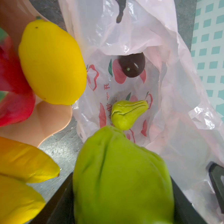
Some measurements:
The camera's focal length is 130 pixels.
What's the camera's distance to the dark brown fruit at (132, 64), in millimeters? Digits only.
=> 294
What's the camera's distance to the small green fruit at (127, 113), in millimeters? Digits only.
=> 293
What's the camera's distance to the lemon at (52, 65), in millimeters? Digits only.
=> 122
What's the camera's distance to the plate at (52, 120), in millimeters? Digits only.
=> 180
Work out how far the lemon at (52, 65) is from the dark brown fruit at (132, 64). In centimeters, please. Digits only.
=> 20.6
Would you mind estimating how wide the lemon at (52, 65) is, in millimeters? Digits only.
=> 59
